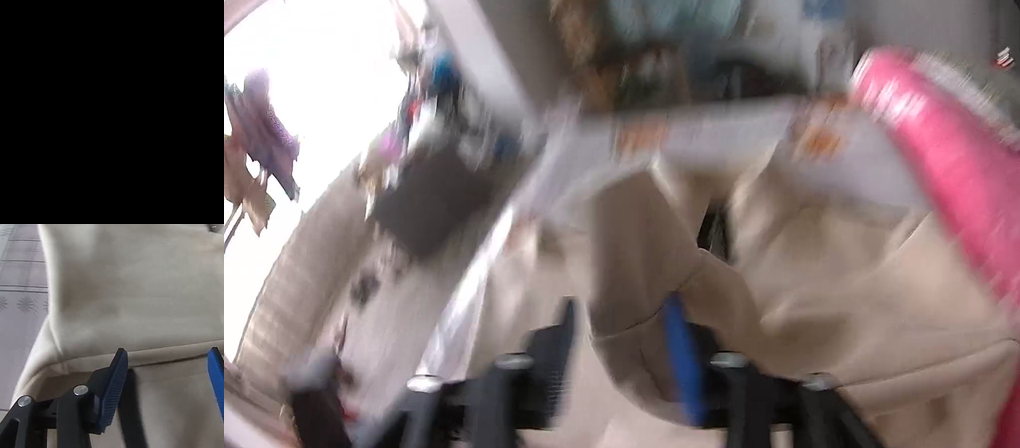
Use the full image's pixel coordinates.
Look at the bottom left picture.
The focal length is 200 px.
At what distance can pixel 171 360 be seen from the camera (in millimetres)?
155

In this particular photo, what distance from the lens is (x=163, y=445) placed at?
130mm

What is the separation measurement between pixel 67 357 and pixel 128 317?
56 millimetres

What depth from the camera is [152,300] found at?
6.46 inches

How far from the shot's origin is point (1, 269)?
0.554 feet

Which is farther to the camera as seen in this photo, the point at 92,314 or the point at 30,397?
the point at 92,314

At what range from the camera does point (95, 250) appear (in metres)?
0.173

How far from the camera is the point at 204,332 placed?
16.1 cm

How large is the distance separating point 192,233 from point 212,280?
0.252ft

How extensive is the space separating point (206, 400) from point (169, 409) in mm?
34

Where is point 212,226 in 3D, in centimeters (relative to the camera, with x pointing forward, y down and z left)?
(24.7, -17.1, -15.2)

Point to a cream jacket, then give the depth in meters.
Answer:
(154, 279), 0.174 meters

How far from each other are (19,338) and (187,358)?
0.458 ft

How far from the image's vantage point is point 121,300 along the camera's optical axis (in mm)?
156

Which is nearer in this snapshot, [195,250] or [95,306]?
[95,306]

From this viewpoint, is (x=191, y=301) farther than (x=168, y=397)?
Yes

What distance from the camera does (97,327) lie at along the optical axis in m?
0.144

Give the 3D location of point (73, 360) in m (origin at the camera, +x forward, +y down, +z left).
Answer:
(0.134, 0.017, 0.027)
